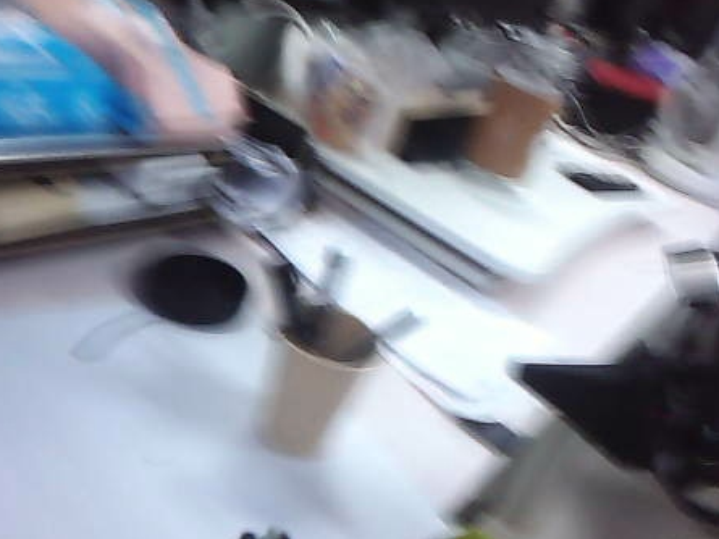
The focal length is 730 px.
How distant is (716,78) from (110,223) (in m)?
1.473

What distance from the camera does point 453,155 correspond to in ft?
3.411

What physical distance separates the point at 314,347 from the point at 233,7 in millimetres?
599

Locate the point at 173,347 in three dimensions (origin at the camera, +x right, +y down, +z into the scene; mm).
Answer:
(-146, 61, 571)

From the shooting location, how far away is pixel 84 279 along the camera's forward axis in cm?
60.3

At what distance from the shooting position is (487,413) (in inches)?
25.37

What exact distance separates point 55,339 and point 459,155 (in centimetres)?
66.7

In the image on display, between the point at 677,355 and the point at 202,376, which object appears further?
the point at 202,376

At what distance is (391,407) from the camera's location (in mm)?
608

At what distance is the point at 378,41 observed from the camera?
918 millimetres

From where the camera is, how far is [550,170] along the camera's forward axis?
1.216 meters

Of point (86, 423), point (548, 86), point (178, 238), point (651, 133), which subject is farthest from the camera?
point (651, 133)

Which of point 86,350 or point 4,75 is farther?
point 86,350

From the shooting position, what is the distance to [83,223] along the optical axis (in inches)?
23.82

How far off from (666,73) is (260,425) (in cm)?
174.6

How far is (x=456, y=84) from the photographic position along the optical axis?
3.294ft

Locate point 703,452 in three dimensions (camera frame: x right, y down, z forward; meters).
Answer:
(0.182, 0.097, 0.397)
